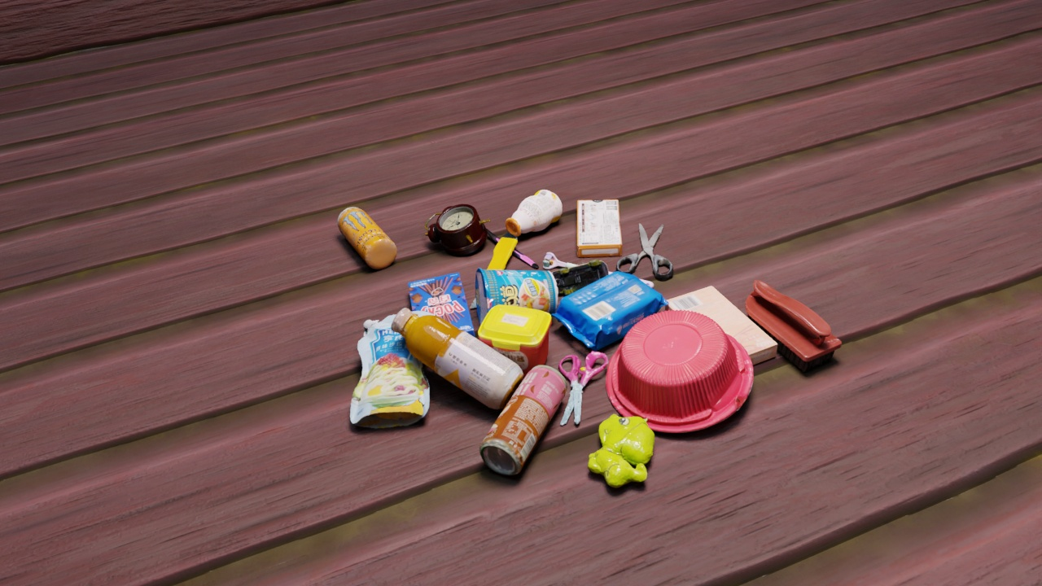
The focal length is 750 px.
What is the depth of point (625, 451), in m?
0.881
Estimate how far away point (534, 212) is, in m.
1.288
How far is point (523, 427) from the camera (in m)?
0.902
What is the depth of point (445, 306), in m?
1.136
